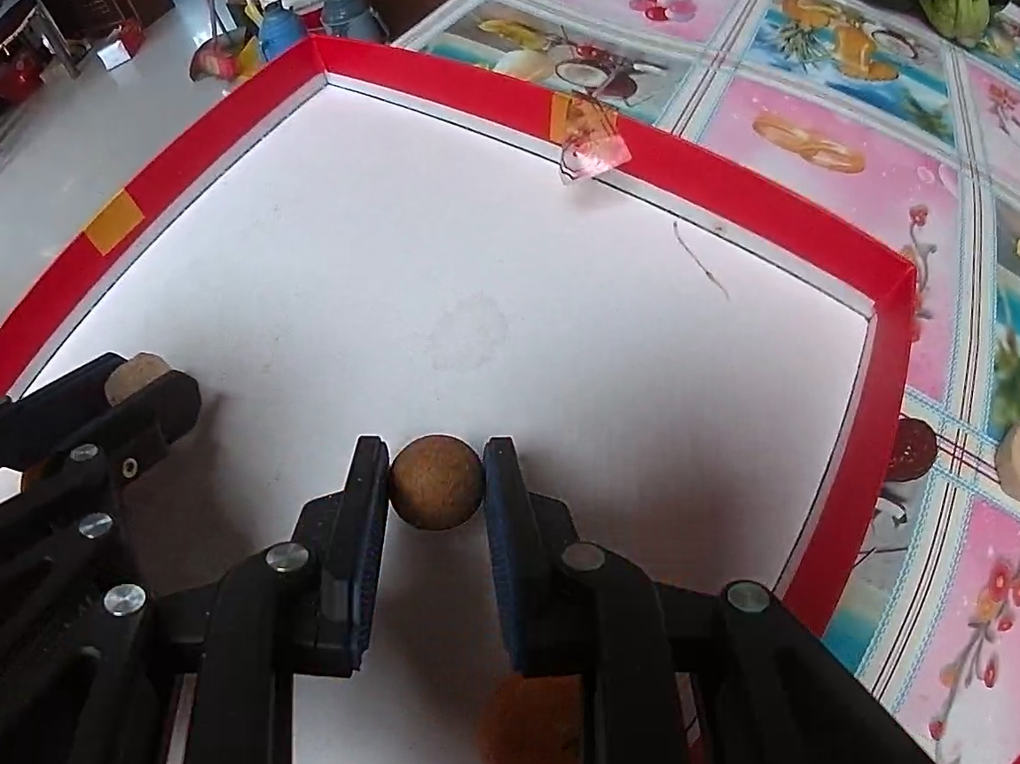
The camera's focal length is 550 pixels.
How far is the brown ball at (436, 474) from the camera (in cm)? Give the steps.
Actual size ≈ 2.2 cm
Endpoints: (436, 434), (436, 529)
Apparent size = 529 - 434 = 95 px
Distance from the camera = focal length * actual size / apparent size = 550 * 2.2 / 95 = 12.7 cm
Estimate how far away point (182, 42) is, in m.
2.349
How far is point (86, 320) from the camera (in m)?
0.194
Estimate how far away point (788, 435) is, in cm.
12.6
